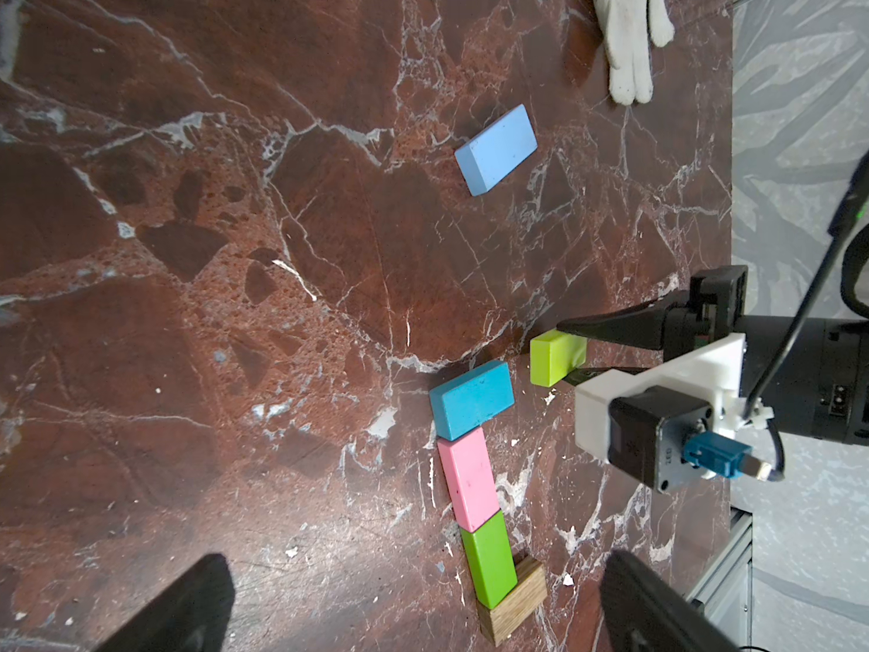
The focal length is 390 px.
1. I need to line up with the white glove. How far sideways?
Right by 17.9 cm
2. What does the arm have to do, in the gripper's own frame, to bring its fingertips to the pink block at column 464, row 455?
Right by 3.0 cm; down by 8.2 cm; forward by 13.3 cm
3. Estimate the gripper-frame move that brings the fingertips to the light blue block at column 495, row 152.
Right by 5.0 cm; up by 7.9 cm; forward by 21.6 cm
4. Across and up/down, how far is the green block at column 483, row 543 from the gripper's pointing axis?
Right by 4.5 cm; down by 14.2 cm
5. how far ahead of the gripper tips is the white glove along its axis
~35.8 cm
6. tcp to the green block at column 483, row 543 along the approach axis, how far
~12.0 cm
